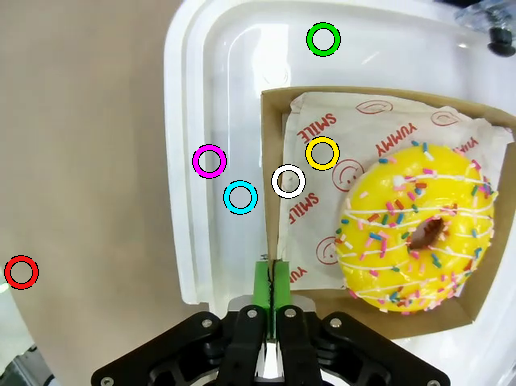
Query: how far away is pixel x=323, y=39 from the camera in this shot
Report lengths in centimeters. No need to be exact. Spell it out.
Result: Thirteen centimetres.
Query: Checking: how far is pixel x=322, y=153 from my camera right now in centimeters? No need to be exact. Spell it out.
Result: Fourteen centimetres.
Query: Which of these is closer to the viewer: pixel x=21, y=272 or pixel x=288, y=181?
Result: Pixel x=288, y=181.
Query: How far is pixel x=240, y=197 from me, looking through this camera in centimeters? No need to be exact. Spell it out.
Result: Sixteen centimetres.
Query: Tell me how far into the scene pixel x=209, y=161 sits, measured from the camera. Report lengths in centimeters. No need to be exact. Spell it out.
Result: Fifteen centimetres.
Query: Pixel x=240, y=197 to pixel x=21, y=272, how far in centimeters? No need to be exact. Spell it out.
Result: Twenty-five centimetres.
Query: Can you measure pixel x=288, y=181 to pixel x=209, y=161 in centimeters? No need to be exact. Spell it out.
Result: Four centimetres.
